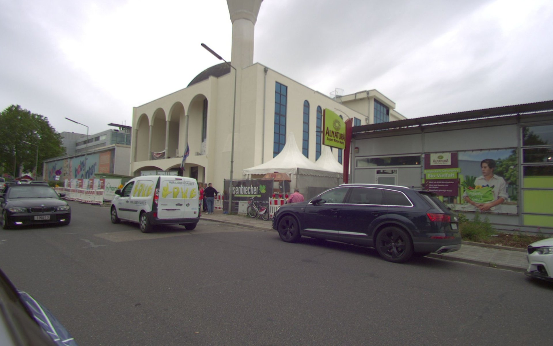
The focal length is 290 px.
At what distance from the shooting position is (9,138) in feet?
249

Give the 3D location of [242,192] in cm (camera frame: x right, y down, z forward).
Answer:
(-165, 109, 1596)

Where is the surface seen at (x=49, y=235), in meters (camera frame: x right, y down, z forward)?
(-6.19, 1.72, 7.99)

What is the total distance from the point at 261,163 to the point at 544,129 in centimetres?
1742

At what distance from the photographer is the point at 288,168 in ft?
60.5

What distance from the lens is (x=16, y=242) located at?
6922mm

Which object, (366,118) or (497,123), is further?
(366,118)

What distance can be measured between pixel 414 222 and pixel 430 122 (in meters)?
10.0

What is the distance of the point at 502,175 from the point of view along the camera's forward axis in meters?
12.4

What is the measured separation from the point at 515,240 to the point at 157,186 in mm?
11625

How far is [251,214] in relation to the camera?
14.9m

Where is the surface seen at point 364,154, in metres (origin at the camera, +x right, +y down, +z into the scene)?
(5.35, -1.01, 16.65)

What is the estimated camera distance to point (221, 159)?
2655 cm

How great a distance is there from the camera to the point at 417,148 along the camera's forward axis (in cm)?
1479

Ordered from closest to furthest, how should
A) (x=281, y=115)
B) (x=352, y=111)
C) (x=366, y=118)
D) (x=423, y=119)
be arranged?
(x=423, y=119)
(x=281, y=115)
(x=352, y=111)
(x=366, y=118)

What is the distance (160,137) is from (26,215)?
34192 millimetres

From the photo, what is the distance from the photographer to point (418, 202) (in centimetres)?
622

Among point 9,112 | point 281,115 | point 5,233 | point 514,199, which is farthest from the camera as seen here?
point 9,112

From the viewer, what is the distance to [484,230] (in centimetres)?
905

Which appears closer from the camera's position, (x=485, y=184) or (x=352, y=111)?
(x=485, y=184)

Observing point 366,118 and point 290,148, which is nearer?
point 290,148

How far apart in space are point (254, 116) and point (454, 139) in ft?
48.6

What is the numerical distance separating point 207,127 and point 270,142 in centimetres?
648
